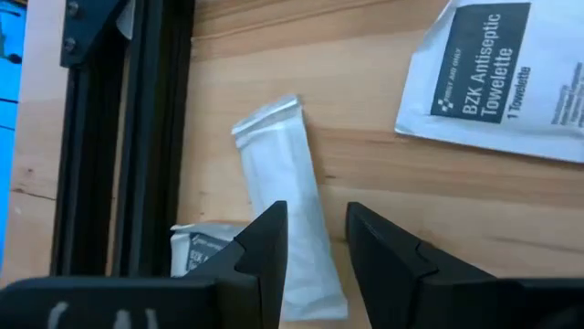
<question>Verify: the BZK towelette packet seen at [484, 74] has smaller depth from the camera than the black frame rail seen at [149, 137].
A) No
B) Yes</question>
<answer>B) Yes</answer>
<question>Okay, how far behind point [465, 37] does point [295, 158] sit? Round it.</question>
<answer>1 inch</answer>
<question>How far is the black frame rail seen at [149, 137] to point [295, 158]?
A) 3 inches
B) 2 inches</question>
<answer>A) 3 inches</answer>
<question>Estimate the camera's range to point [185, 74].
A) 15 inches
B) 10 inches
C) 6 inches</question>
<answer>C) 6 inches</answer>
